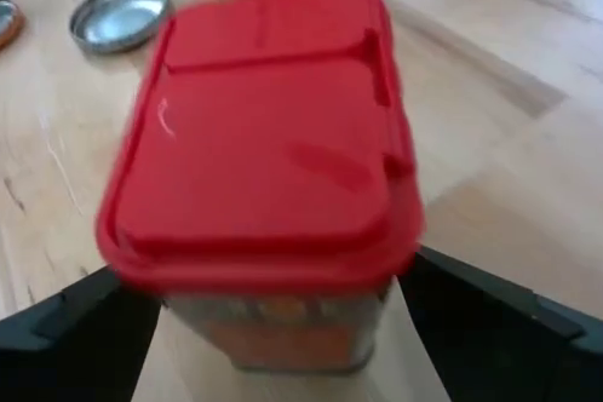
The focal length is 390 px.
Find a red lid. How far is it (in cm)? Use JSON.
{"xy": [263, 202], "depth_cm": 5.3}
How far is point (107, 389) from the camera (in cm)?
7.0
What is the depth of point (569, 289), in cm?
11.3
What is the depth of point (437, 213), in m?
0.134
